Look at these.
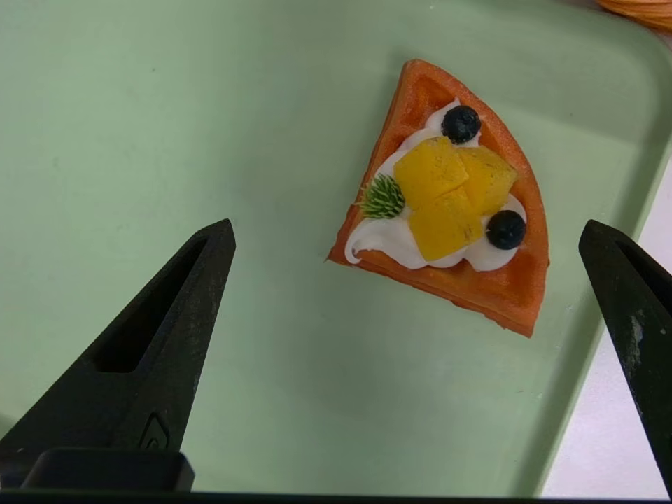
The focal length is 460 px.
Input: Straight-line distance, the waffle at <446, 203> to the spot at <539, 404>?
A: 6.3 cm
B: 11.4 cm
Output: B
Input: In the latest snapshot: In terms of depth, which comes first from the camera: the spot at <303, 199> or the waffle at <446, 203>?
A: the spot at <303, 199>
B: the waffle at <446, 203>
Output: B
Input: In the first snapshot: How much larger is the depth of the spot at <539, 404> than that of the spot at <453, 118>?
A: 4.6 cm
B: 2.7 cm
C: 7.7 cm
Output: A
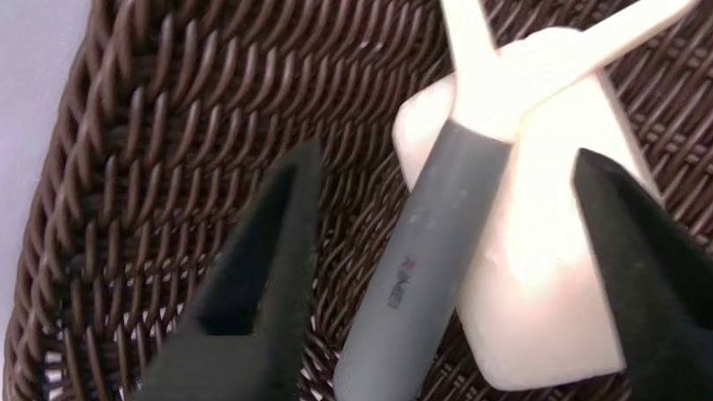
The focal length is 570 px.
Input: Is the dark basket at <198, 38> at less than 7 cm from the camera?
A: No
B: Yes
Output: A
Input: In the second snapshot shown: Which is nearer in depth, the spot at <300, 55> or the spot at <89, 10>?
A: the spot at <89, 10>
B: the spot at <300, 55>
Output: A
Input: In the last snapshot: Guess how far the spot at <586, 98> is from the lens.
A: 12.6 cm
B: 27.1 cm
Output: A
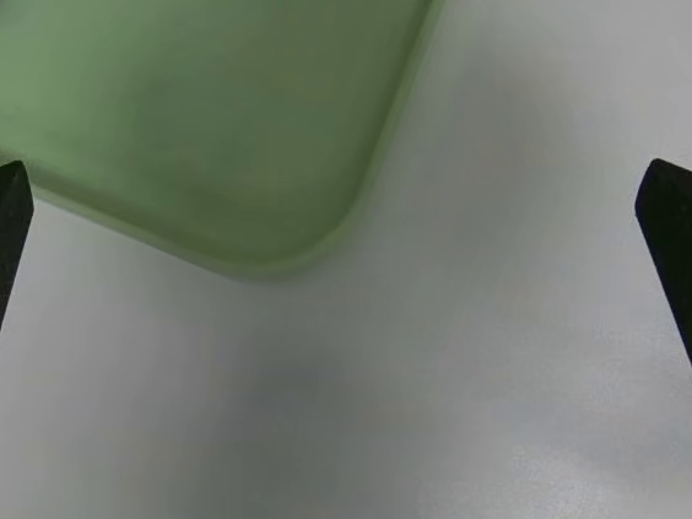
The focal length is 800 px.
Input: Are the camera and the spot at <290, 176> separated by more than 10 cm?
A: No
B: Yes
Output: B
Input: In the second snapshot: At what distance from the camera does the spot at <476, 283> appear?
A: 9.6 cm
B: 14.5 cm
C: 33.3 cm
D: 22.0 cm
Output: B
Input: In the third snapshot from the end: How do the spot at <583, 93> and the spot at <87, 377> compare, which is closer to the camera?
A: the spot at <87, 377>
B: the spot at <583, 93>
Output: A
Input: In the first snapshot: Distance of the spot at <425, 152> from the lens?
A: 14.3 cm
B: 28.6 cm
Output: A
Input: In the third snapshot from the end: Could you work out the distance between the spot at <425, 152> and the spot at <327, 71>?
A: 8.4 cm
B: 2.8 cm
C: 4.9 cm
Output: A
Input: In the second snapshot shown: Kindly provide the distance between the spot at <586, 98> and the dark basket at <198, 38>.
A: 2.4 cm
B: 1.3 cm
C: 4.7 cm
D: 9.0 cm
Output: D
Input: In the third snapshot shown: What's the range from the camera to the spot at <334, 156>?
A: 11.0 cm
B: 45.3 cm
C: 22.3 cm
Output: C
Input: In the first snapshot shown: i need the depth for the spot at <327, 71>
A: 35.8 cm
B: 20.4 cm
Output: B
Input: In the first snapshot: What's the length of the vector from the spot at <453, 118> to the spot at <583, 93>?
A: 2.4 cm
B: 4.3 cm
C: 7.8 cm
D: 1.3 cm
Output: C
